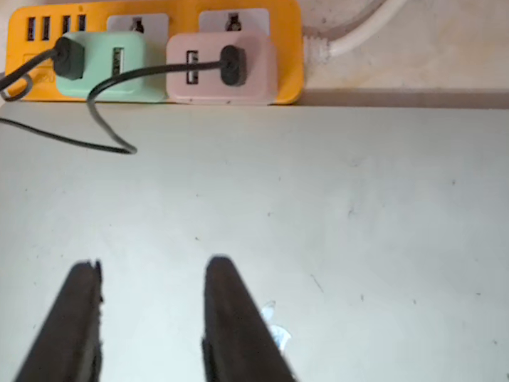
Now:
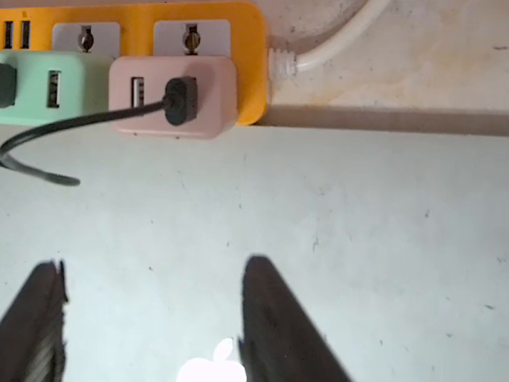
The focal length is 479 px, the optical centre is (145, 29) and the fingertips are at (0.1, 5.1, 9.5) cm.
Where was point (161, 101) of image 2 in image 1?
[218, 61]
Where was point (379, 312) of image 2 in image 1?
[411, 273]
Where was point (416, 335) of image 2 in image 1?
[447, 294]
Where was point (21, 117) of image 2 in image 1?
[86, 89]
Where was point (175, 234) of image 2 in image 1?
[219, 205]
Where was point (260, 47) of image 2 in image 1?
[296, 33]
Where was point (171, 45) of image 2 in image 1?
[216, 32]
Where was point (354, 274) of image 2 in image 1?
[387, 238]
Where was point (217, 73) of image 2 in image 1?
[263, 45]
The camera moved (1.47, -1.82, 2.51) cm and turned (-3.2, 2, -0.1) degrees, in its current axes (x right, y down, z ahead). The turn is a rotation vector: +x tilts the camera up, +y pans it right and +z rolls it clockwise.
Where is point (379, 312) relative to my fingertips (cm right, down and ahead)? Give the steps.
Same point in image 1: (411, 273)
Lens distortion: small
Without the rotation = (411, 273) rotated by (3.2, -2, 0.1) degrees = (383, 237)
Disparity in y = 237 - 312 = -75 px
Pixels from centre = 237 - 29 = 208 px
Depth = (focal length · move down - pixels from centre · move ahead) / disparity = (479 · (-1.82) - 208 · 2.51) / (-75) = (-871.78 - 522.08) / (-75) = -1393.86 / (-75) = 18.6 cm
Right of the camera ≈ 9.0 cm
Down from the camera ≈ 10.3 cm
Offset = (right, down, depth) - fingertips = (9.0, 10.3, 18.6) - (0.1, 5.1, 9.5) = (8.9, 5.2, 9.1) cm
Between the fingers? no
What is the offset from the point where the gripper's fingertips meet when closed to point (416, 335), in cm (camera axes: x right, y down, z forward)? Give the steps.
Same point in image 1: (447, 294)
Lens distortion: small
Without the rotation = (447, 294) rotated by (3.2, -2, 0.1) degrees = (416, 256)
Disparity in y = 256 - 335 = -79 px
Pixels from centre = 256 - 29 = 227 px
Depth = (focal length · move down - pixels from centre · move ahead) / disparity = (479 · (-1.82) - 227 · 2.51) / (-79) = (-871.78 - 569.77) / (-79) = -1441.55 / (-79) = 18.2 cm
Right of the camera ≈ 10.3 cm
Down from the camera ≈ 10.8 cm
Offset = (right, down, depth) - fingertips = (10.3, 10.8, 18.2) - (0.1, 5.1, 9.5) = (10.2, 5.7, 8.7) cm
Between the fingers? no
